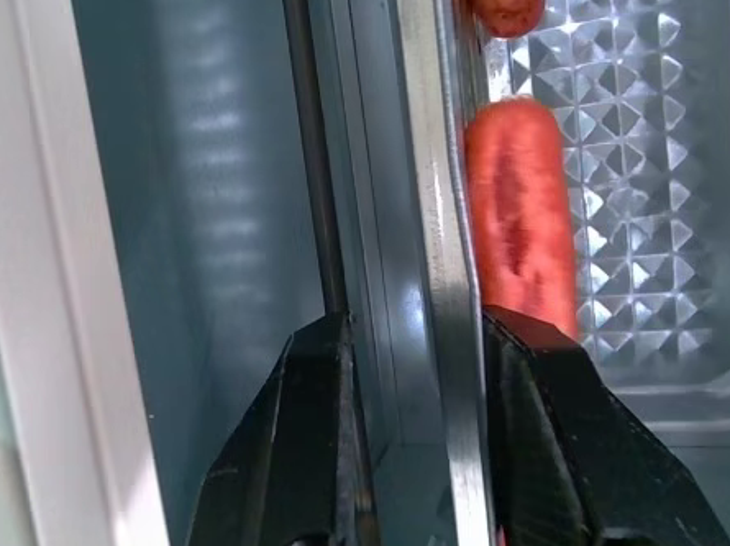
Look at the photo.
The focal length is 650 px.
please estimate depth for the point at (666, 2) About 0.212 meters from the camera.
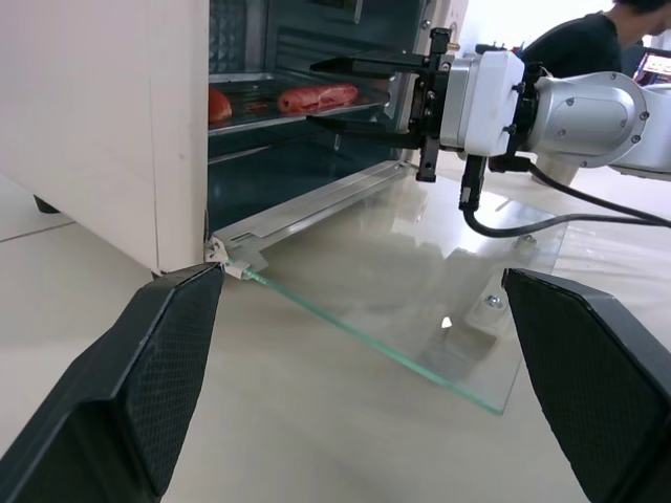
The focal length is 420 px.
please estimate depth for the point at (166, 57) About 0.164 meters from the camera.
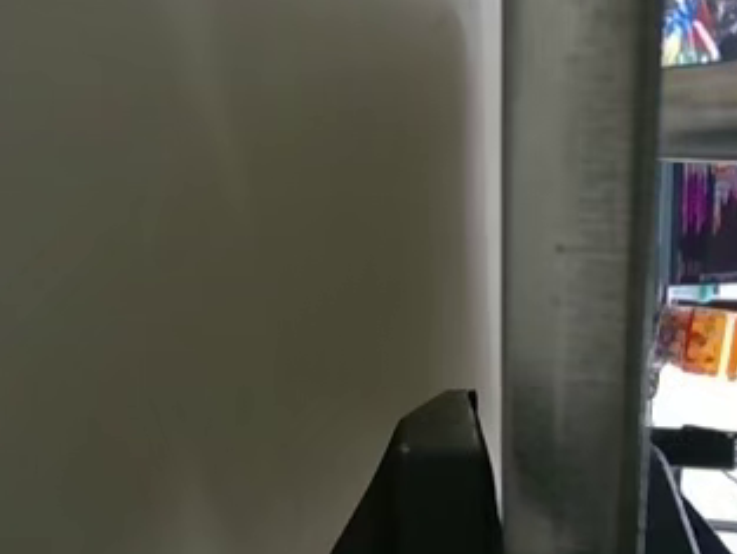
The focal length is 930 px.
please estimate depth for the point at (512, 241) About 0.060 meters from the camera.
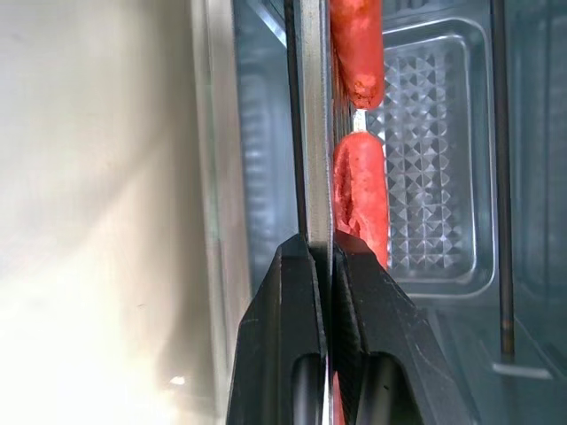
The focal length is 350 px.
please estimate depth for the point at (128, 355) About 0.168 meters from the camera.
